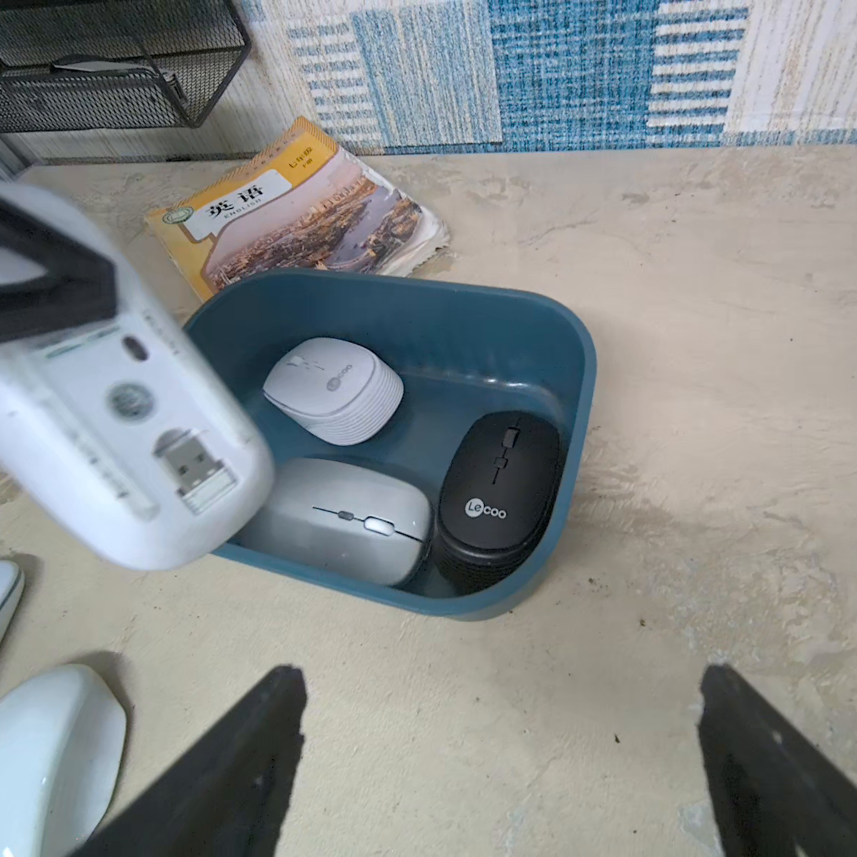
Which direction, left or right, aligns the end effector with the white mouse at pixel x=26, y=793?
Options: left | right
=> left
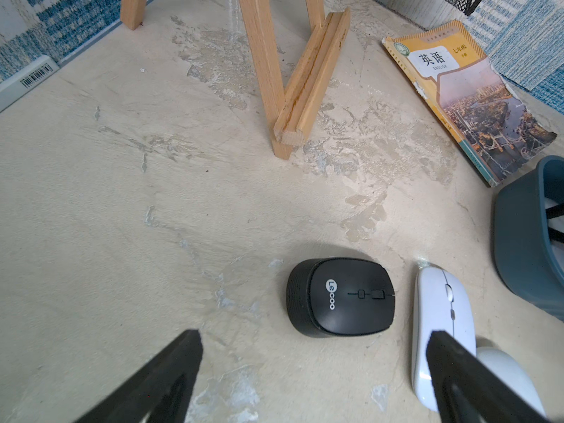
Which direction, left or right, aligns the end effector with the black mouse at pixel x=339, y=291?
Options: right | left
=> right
